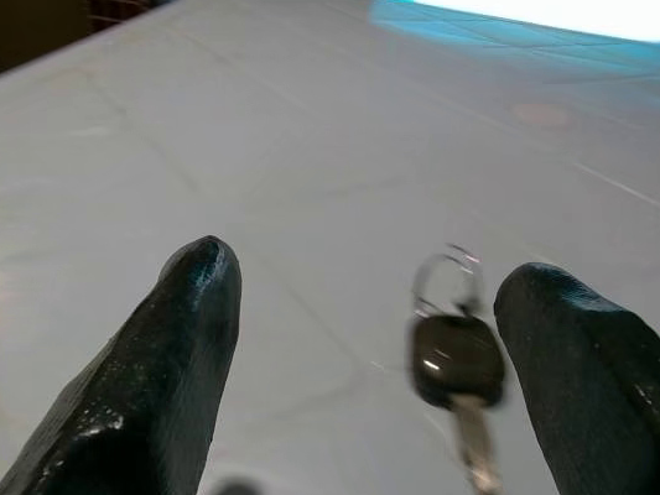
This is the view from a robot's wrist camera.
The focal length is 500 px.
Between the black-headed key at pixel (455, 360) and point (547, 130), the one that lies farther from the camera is point (547, 130).
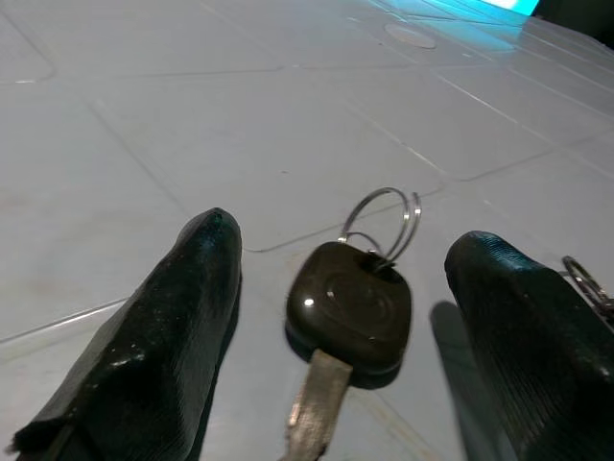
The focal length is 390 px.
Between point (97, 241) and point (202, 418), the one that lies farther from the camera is point (97, 241).
